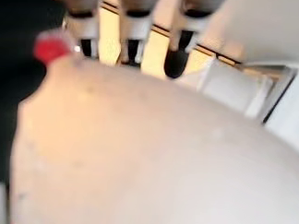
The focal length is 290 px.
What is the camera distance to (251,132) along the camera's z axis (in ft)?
0.334

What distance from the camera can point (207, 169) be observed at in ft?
0.297

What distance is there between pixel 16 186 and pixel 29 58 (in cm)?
5.0

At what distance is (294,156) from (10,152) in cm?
8.6

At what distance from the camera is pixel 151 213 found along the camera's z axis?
0.083m

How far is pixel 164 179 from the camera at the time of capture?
88mm

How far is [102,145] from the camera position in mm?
91

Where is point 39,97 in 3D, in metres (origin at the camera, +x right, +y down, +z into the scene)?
(-0.038, -0.006, 0.098)

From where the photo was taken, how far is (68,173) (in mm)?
86

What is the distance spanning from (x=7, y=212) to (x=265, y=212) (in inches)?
2.78

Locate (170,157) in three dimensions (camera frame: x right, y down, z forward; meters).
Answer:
(0.006, 0.014, 0.091)

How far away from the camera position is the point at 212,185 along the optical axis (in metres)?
0.088

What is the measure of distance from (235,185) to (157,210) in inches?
0.94

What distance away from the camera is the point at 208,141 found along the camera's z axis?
96 millimetres

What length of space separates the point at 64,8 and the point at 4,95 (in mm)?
22

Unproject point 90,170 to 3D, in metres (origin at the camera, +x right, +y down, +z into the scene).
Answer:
(-0.018, 0.018, 0.087)

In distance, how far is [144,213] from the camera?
8.3cm
